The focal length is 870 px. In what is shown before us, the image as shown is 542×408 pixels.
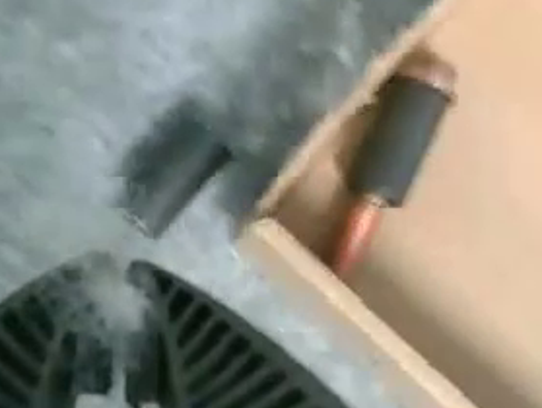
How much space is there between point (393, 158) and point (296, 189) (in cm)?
2.9

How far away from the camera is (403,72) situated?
253 mm

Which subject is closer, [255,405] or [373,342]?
[255,405]

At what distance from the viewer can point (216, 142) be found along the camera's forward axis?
9.83 inches

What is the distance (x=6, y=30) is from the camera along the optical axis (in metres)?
0.25

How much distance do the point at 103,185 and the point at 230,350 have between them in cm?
14.4

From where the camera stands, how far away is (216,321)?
117 mm

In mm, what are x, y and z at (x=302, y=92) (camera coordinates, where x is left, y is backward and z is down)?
(-9, -263, -34)

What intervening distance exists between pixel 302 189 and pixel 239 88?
0.115 ft

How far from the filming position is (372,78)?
0.23m

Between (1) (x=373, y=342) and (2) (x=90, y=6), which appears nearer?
(1) (x=373, y=342)

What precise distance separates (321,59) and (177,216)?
0.214ft

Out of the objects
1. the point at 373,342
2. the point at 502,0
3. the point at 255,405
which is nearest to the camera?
the point at 255,405

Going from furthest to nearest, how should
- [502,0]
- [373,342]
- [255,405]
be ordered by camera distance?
1. [502,0]
2. [373,342]
3. [255,405]

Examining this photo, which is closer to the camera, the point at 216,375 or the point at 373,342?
the point at 216,375

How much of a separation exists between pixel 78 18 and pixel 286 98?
0.07 meters

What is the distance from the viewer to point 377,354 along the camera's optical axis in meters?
0.23

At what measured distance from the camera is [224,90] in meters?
0.26

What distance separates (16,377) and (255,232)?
126 millimetres

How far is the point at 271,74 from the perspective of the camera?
0.26 metres

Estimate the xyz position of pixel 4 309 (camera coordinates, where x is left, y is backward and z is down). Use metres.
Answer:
(0.032, -0.105, 0.013)

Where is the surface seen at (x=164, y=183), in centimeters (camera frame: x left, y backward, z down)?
(3.0, -24.5, -0.6)

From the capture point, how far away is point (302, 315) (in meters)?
0.26
